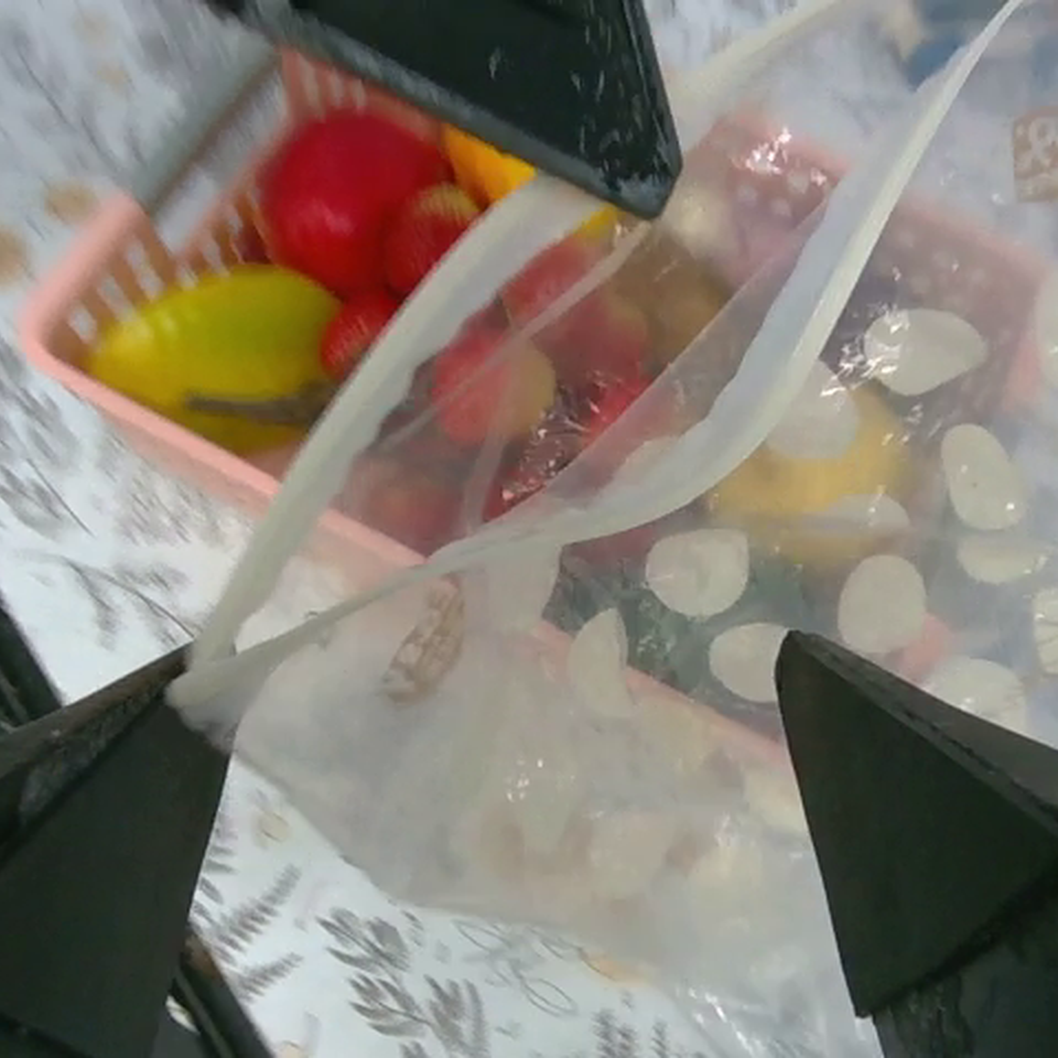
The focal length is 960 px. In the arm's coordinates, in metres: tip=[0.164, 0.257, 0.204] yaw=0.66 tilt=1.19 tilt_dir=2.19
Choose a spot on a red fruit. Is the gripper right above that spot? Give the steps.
Red fruit: at (349, 166)
Going straight down, the gripper lands at: (453, 767)
Gap right in the picture ≈ -0.044 m
Gap up in the picture ≈ 0.198 m
Picture right, in the arm's axes = (cos(yaw), sin(yaw)) = (cos(0.66), sin(0.66)) = (0.790, 0.613)
Picture up, in the arm's axes = (-sin(yaw), cos(yaw)) = (-0.613, 0.790)
Move = gap right · picture right + gap up · picture up = -0.044 · (0.790, 0.613) + 0.198 · (-0.613, 0.790) = (-0.156, 0.129) m
Target = tip + move = (0.164, 0.257) + (-0.156, 0.129) = (0.008, 0.386) m
Distance to move = √((-0.156)² + 0.129²) = 0.202 m
Lined up (within 0.02 m)? 0.202 ≥ 0.02, so no
